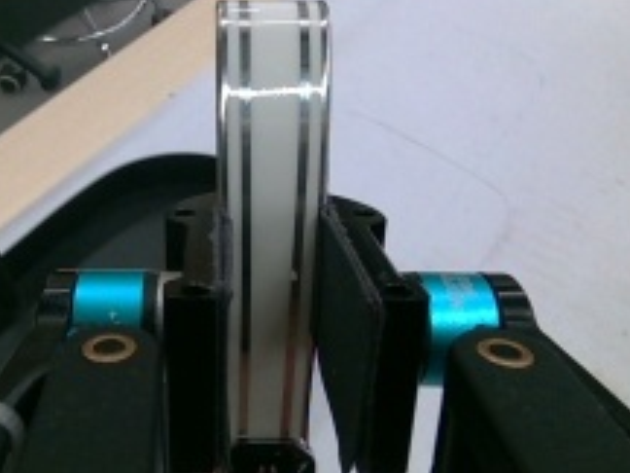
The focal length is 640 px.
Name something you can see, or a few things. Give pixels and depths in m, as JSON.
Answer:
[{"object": "white car key fob", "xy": [269, 232], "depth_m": 0.100}]

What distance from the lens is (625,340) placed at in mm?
379

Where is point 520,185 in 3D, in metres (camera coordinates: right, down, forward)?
(0.129, -0.033, 0.434)

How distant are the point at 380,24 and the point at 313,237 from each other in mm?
448

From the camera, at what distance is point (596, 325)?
1.250 feet

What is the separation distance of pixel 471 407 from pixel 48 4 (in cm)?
21.8

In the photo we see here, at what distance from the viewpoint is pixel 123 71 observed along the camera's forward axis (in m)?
0.486

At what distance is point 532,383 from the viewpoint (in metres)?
0.070

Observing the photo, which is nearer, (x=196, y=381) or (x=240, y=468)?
(x=196, y=381)

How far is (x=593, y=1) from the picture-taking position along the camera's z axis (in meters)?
0.553

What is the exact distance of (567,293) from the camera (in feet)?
1.282

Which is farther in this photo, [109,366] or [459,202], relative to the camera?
[459,202]

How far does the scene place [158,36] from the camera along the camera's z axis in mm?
513

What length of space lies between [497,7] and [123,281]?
1.709 feet

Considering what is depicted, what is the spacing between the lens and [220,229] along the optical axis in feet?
0.316

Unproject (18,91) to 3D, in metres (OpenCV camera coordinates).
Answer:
(-0.654, -0.320, 1.307)

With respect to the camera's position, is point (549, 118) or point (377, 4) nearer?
point (549, 118)

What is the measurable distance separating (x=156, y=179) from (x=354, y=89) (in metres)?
0.166
